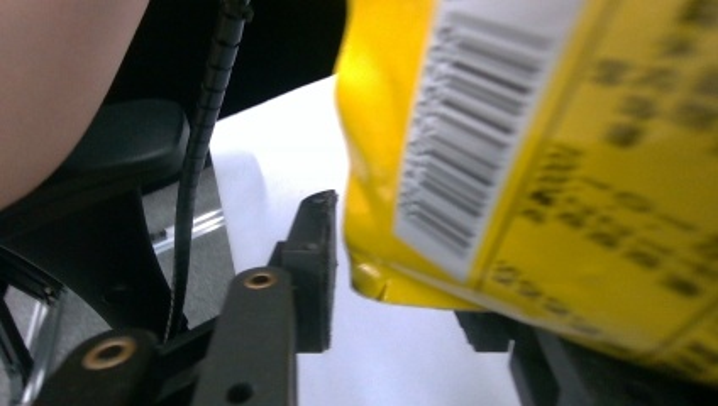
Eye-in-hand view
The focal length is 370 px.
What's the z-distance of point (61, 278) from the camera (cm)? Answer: About 29.7 centimeters.
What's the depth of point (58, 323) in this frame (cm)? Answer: About 113.7 centimeters.
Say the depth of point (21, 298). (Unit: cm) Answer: About 115.3 centimeters.
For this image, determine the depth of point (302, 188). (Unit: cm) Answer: About 28.7 centimeters.
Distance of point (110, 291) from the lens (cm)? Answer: About 31.9 centimeters.
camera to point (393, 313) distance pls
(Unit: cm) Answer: About 20.7 centimeters.
